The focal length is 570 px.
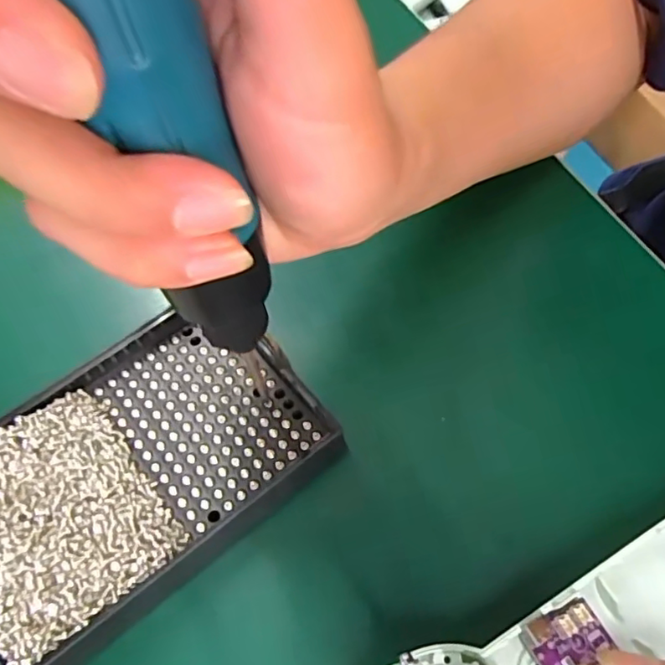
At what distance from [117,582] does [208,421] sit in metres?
0.066

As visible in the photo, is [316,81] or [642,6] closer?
[316,81]

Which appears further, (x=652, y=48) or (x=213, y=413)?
(x=652, y=48)

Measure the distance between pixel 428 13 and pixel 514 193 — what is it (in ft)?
2.523

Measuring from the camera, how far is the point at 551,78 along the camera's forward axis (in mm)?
246

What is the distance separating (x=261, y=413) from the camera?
0.230 meters

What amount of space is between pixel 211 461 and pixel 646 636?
169mm

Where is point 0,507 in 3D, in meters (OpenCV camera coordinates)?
(-0.116, 0.063, 0.208)

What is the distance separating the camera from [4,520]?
8.07 inches

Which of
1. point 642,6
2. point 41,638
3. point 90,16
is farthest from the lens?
point 642,6

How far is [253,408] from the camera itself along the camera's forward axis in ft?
0.759

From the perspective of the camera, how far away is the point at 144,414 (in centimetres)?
23.3

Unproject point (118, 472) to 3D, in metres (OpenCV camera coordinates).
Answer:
(-0.079, 0.054, 0.218)

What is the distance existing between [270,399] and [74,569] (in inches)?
3.56

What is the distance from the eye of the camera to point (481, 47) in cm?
22.9

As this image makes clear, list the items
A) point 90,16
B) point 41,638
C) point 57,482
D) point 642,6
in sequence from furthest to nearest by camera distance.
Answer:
point 642,6 → point 57,482 → point 41,638 → point 90,16

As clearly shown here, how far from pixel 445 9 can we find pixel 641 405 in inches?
34.92

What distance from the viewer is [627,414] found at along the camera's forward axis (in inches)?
8.95

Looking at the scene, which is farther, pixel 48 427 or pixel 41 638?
pixel 48 427

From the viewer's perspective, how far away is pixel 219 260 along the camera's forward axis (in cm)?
13.8

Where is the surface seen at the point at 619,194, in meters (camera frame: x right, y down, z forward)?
(0.208, -0.098, 0.410)

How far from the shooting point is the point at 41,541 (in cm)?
20.1
